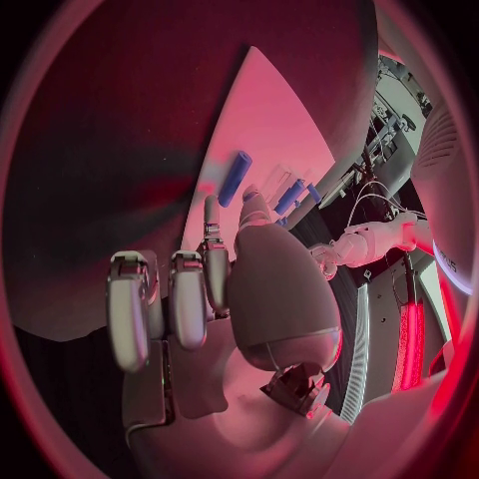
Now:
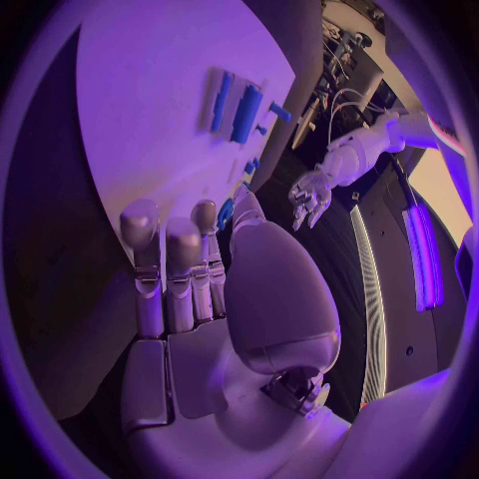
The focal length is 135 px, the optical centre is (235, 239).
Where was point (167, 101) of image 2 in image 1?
[246, 180]
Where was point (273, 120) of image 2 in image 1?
[307, 193]
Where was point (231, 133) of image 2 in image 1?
[274, 206]
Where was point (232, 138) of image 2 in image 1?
[274, 209]
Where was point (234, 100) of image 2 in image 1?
[284, 188]
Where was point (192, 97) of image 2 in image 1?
[260, 180]
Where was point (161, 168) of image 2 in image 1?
[225, 214]
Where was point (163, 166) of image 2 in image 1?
[227, 213]
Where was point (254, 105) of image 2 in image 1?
[296, 195]
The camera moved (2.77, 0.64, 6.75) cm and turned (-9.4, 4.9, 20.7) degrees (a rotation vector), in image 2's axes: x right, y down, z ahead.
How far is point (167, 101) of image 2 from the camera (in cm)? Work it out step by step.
Match in image 1: (246, 180)
Lens distortion: too large to triangulate
Estimated depth ~ 7.4 cm
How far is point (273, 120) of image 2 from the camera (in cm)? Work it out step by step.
Match in image 1: (307, 193)
Lens distortion: too large to triangulate
Estimated depth ~ 27.0 cm
